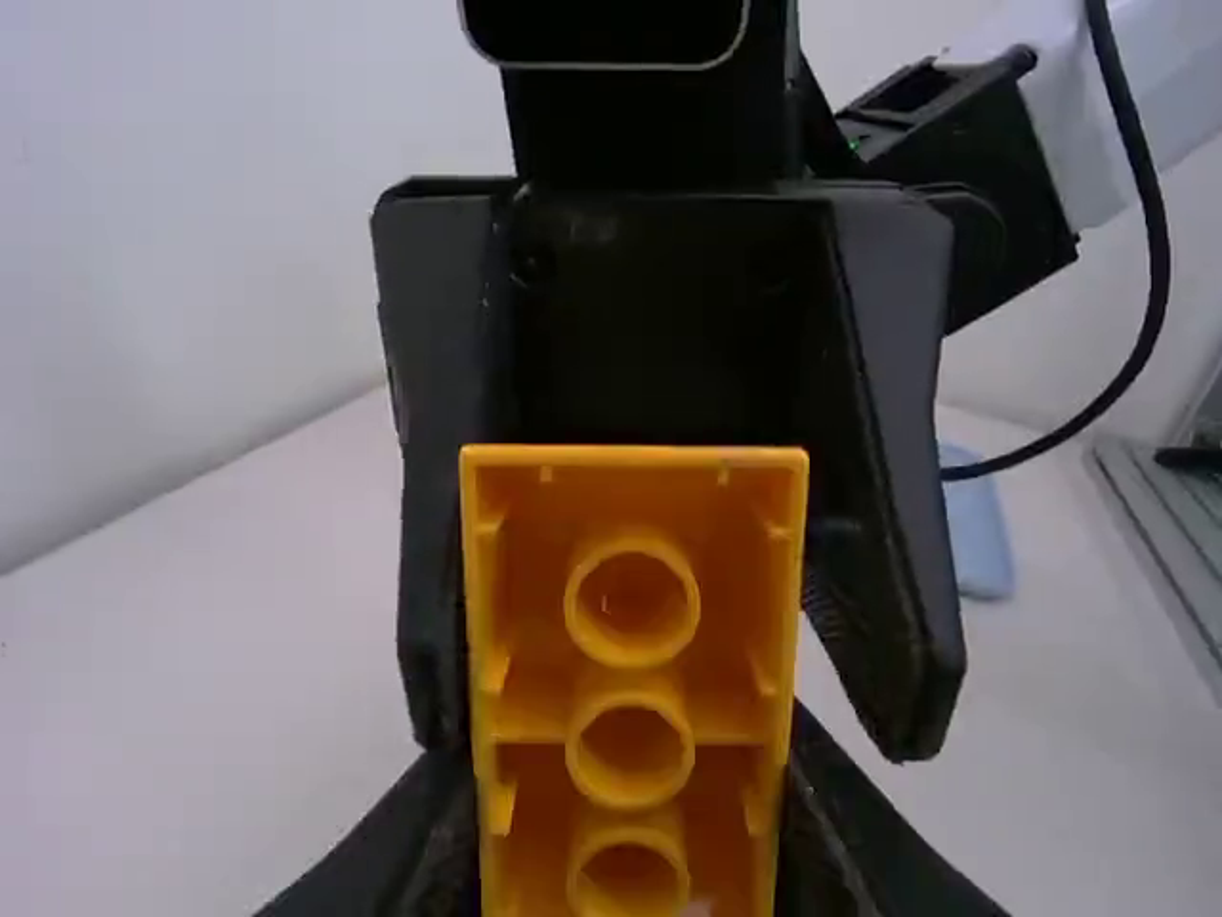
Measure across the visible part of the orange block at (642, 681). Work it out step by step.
Real span: about 3.1 cm
Opposite edges: (470, 681), (793, 681)
Apparent span = 793 - 470 = 323 px
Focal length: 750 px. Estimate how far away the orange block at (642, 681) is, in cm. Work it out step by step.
Distance = focal length * real span / apparent span = 750 * 3.1 / 323 = 7.2 cm
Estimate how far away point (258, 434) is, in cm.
56.3
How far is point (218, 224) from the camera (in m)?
0.467
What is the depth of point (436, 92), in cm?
63.2
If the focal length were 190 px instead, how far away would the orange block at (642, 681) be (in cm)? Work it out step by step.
Distance = focal length * real span / apparent span = 190 * 3.1 / 323 = 1.8 cm
